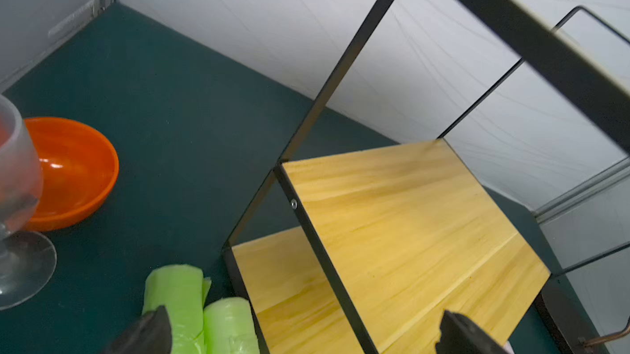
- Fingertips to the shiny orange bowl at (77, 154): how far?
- About 333 mm
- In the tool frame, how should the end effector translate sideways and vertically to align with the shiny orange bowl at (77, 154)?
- Left: 242 mm and down: 49 mm
